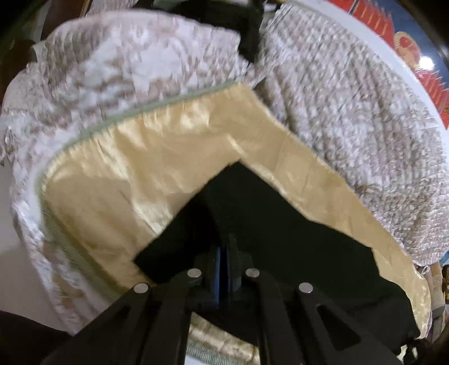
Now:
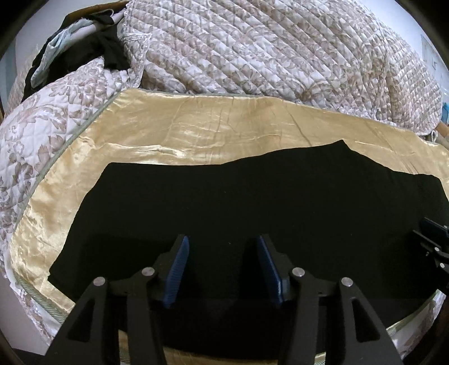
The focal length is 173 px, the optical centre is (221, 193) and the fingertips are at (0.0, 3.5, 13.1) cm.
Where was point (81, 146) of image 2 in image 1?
[194, 112]
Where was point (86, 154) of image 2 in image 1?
[197, 124]
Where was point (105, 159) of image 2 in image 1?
[223, 151]
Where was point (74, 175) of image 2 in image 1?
[179, 140]
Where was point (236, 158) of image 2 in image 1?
[316, 223]
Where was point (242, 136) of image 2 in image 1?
[319, 204]
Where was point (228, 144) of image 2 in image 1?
[311, 206]
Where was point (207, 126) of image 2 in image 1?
[300, 176]
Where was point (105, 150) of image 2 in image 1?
[223, 139]
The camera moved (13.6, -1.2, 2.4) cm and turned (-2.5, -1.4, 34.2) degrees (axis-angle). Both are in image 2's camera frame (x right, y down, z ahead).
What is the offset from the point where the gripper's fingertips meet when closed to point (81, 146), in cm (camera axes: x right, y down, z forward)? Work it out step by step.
In image 1: (194, 112)
Lens distortion: too large to triangulate
Estimated depth ≈ 20.9 cm
Right of the camera ≈ -23.2 cm
Down from the camera ≈ -7.7 cm
From the fingertips = (right, down, depth) - fingertips = (-23.2, -7.7, 20.9) - (0.0, 3.5, 13.1) = (-23.2, -11.2, 7.8) cm
Between the fingers? no
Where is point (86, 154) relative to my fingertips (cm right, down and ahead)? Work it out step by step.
In image 1: (197, 124)
Lens distortion: too large to triangulate
Estimated depth ≈ 20.8 cm
Right of the camera ≈ -21.5 cm
Down from the camera ≈ -6.2 cm
From the fingertips = (right, down, depth) - fingertips = (-21.5, -6.2, 20.8) - (0.0, 3.5, 13.1) = (-21.5, -9.7, 7.7) cm
Between the fingers? no
